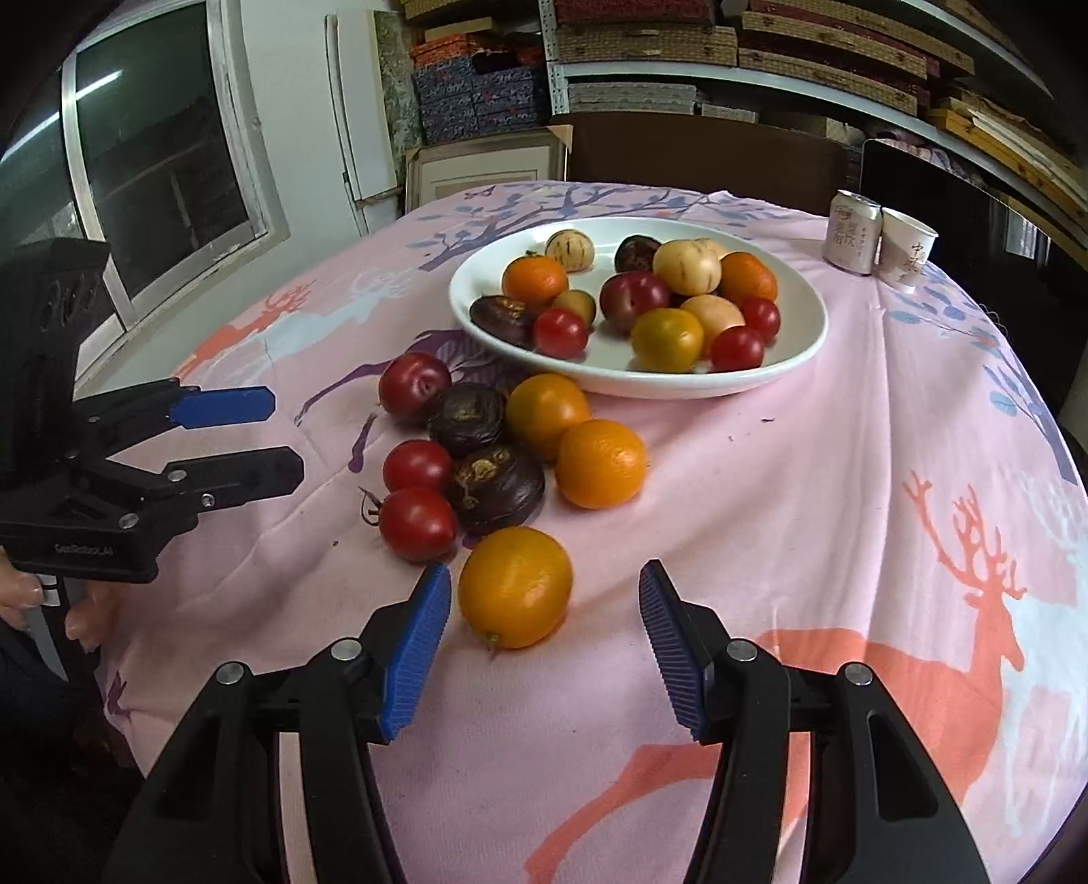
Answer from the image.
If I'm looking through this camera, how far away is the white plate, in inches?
approximately 6.9 inches
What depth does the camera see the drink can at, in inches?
approximately 12.2 inches
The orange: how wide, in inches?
approximately 1.4 inches
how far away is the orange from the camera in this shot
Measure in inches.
approximately 4.8 inches
